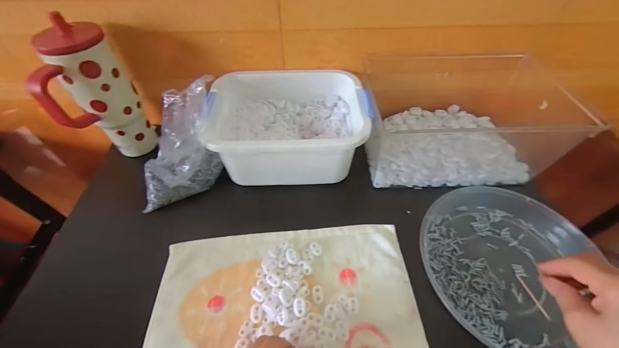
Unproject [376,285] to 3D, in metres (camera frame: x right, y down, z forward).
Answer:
(0.088, 0.148, 0.360)

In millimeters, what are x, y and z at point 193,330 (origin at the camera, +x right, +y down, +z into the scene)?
(-141, 190, 331)

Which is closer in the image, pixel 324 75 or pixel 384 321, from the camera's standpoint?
pixel 384 321

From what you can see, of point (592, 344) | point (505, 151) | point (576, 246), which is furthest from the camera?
point (505, 151)

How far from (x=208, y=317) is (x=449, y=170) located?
0.425 m

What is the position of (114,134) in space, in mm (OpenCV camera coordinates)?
(-341, -70, 476)

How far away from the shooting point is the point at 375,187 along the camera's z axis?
0.467 m

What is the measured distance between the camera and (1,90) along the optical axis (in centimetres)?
67.6

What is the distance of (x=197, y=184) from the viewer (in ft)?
1.503

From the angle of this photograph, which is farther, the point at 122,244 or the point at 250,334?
the point at 122,244

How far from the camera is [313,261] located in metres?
0.382

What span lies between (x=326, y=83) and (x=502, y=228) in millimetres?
378

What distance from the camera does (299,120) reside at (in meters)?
0.516

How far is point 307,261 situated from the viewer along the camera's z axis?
1.251 feet

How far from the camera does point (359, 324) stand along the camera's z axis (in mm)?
335

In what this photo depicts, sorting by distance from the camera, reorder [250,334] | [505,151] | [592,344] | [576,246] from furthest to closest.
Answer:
[505,151] → [576,246] → [250,334] → [592,344]

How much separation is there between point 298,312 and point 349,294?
0.071 metres

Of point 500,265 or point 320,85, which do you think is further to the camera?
point 320,85

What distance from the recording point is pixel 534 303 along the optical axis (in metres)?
0.354

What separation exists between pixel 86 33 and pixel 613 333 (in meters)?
0.708

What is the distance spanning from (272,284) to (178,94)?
308 millimetres

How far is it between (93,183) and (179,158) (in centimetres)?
20.0

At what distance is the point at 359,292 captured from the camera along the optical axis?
1.166ft
